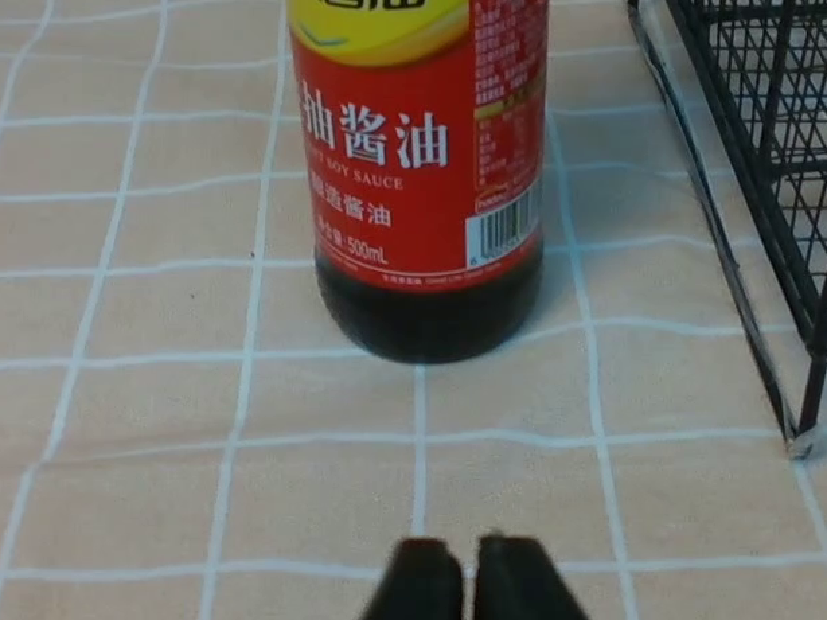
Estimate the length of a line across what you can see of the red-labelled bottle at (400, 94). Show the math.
Actual size ≈ 5.9 cm
Endpoints: (299, 94), (545, 94)
Size in pixels = 545 - 299 = 246 px
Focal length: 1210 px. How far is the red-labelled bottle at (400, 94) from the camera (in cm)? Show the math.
Depth = focal length · actual size / size in pixels = 1210 · 5.9 / 246 = 29.0 cm
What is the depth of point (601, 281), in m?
0.36
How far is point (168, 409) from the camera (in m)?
0.33
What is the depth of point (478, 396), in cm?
32.5
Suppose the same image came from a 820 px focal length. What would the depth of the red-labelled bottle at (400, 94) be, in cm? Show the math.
Depth = focal length · actual size / size in pixels = 820 · 5.9 / 246 = 19.7 cm
